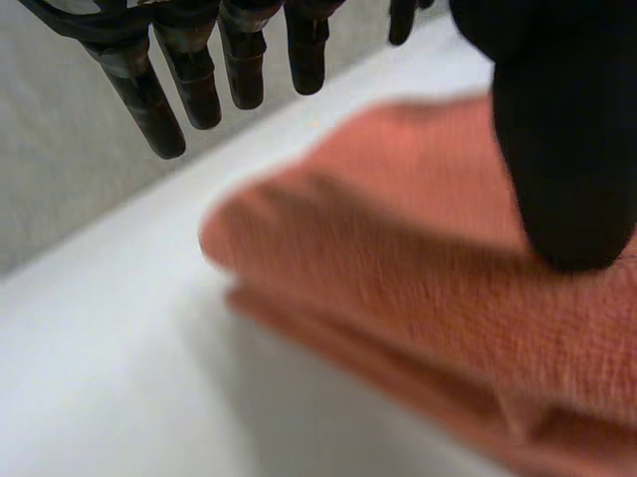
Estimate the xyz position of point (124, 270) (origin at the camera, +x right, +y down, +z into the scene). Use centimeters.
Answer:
(-17.7, 2.6, 35.4)

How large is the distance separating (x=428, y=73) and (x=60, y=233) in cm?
53.2

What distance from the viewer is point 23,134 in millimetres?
488

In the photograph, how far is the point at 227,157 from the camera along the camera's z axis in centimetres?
53.7

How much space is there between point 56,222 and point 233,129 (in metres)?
0.292

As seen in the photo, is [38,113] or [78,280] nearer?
[78,280]

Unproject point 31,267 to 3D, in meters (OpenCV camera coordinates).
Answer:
(-0.368, 0.033, 0.494)

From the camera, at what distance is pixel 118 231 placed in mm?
464

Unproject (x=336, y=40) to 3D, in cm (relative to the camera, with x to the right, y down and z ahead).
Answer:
(3.2, -37.2, 71.5)

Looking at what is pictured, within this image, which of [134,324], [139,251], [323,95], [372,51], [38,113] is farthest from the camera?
[372,51]

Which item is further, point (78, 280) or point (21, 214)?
point (21, 214)

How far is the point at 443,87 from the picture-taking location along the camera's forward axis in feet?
1.338

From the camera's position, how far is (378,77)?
570mm

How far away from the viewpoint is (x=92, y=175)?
1.777ft

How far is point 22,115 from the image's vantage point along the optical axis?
48.4cm

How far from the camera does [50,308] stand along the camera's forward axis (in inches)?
14.01

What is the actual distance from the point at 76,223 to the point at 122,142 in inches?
5.16

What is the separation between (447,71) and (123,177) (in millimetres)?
461

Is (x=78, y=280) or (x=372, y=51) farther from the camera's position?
(x=372, y=51)

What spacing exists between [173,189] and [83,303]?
0.720 ft

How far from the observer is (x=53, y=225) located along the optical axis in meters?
0.529

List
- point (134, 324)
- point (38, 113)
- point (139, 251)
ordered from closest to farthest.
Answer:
point (134, 324) < point (139, 251) < point (38, 113)

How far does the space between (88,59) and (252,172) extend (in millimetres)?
293
